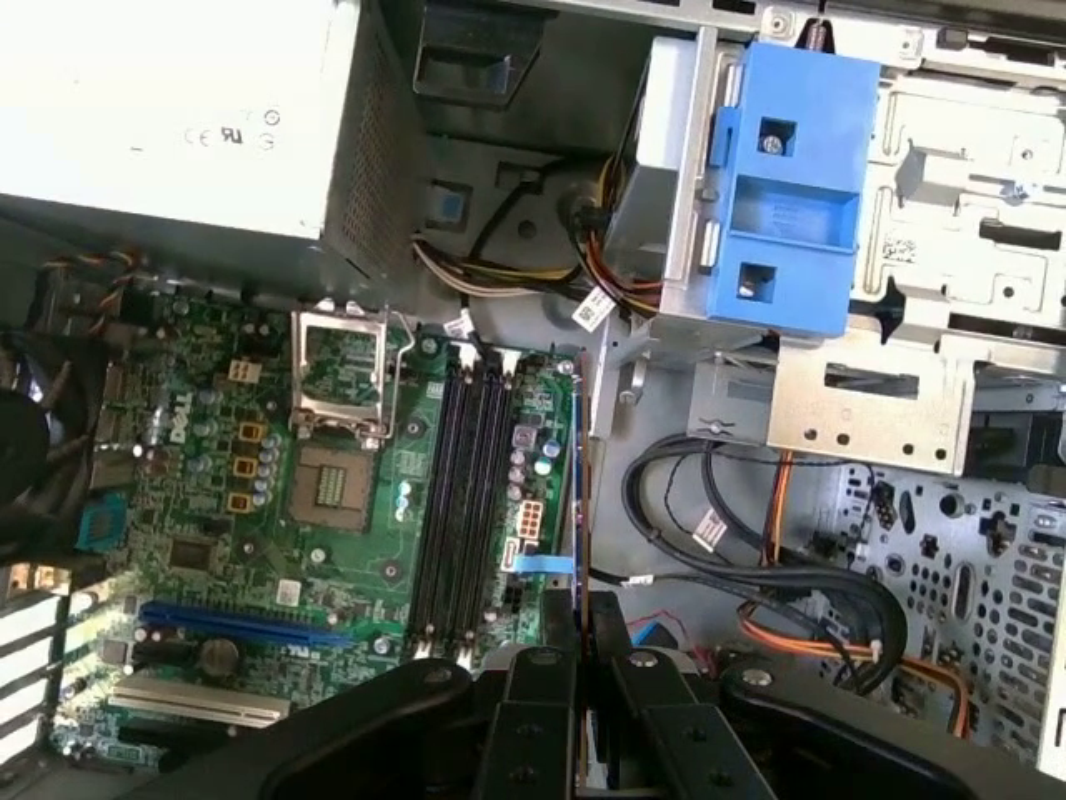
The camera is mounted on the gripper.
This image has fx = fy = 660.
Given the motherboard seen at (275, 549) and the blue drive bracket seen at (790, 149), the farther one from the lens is the motherboard.
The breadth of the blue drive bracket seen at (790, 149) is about 4.2 cm.
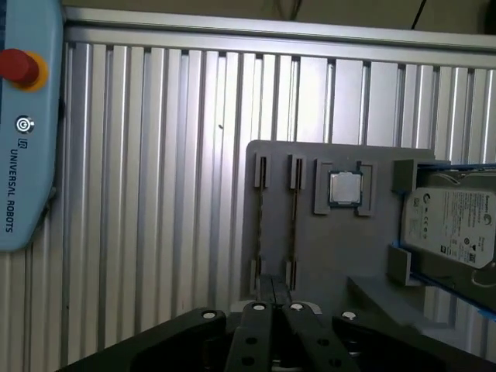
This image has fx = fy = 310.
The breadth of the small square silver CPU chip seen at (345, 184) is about 3.4 cm.
